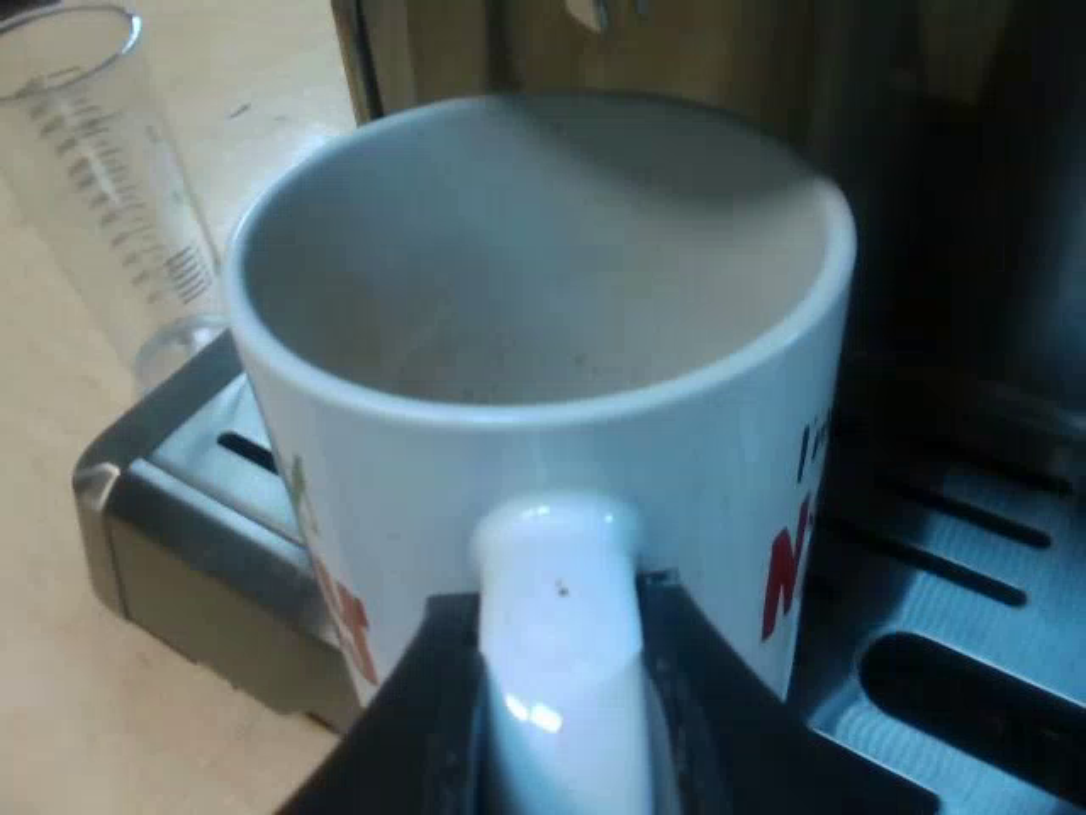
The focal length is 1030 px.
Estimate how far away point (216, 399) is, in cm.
26.3
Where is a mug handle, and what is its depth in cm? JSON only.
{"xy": [555, 552], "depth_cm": 10.4}
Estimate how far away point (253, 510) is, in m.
0.23
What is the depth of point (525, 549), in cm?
10.6
